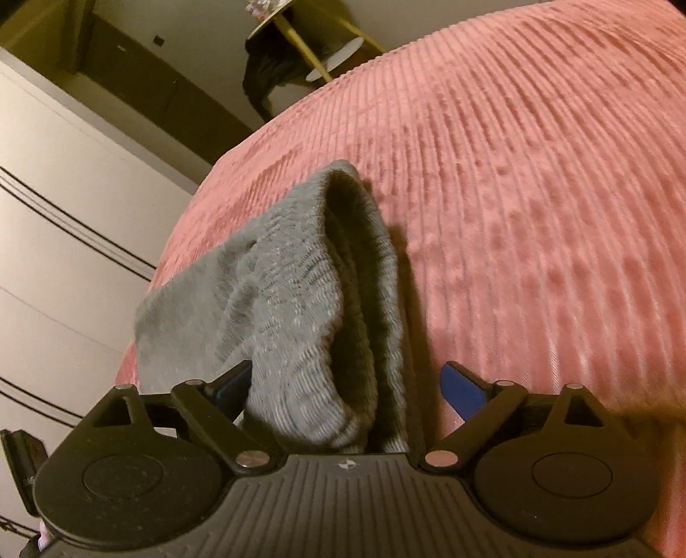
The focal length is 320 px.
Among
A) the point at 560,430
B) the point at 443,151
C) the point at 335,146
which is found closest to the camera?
the point at 560,430

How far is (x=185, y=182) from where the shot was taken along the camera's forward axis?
4.443ft

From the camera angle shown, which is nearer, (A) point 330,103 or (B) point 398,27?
(A) point 330,103

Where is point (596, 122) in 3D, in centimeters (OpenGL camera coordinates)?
(16.6, 11.2, -14.3)

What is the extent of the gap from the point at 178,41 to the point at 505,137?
2.53 meters

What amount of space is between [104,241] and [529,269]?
1.50 m

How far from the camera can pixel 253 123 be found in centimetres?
227.7

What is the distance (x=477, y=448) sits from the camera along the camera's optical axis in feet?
0.20

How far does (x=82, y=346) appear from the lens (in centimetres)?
101.0

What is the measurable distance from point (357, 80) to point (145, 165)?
1.29 meters

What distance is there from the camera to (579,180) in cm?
14.1

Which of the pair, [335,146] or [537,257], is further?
[335,146]

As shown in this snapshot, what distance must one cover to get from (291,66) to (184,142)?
57.91 inches

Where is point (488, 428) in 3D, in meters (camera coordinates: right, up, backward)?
(0.034, -0.033, -0.067)

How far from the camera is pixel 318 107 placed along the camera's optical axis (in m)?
0.44

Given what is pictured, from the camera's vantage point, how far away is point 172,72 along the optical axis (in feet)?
5.87

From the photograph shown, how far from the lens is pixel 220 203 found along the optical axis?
1.790 feet

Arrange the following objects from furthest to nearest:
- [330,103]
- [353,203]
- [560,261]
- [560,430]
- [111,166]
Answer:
[111,166], [330,103], [353,203], [560,261], [560,430]

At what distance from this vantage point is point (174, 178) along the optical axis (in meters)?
1.31

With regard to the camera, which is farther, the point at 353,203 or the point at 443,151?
the point at 443,151

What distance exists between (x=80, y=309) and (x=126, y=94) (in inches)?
83.69

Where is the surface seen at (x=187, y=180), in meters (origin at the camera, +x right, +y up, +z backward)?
(-0.790, 0.541, -1.362)

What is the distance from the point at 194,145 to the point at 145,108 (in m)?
0.61
